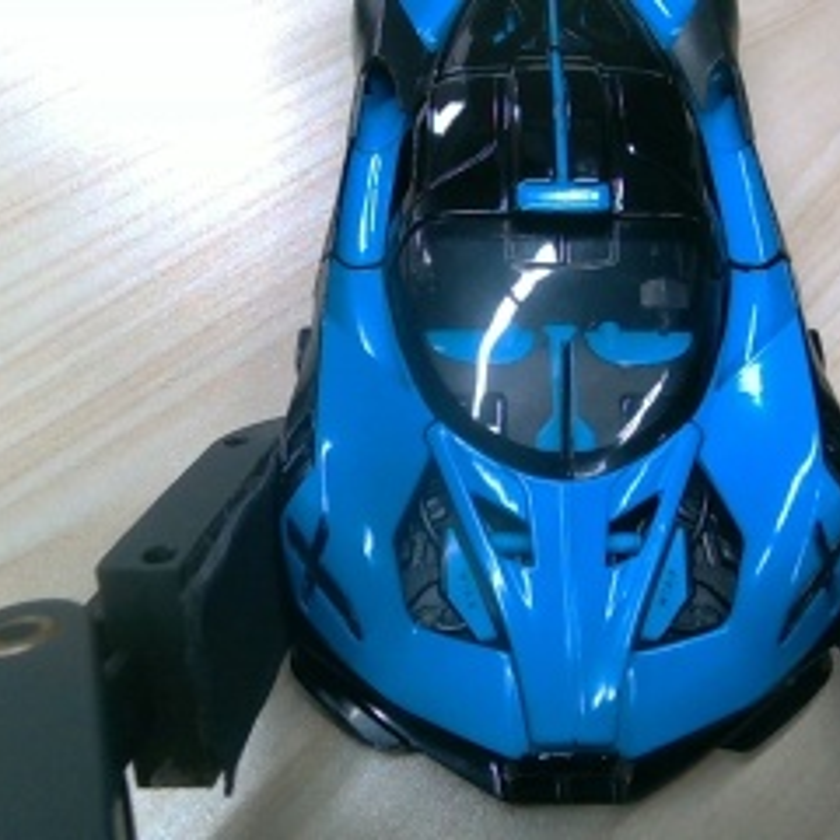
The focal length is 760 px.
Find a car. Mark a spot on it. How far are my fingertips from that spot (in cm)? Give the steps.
Where the fingertips would meet: pixel (548, 470), depth ≈ 11.4 cm
Car: pixel (568, 470), depth ≈ 8.0 cm
Forward = object depth − fingertip depth = 8.0 − 11.4 = -3.4 cm
Right of the fingertips ≈ -0.1 cm
Down from the fingertips ≈ -0.2 cm
Straight-line distance = √(forward² + right² + down²) = √((-3.4)² + (-0.1)² + (-0.2)²) = 3.4 cm
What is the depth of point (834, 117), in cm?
15.4
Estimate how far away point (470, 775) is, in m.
0.075
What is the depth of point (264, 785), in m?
0.092
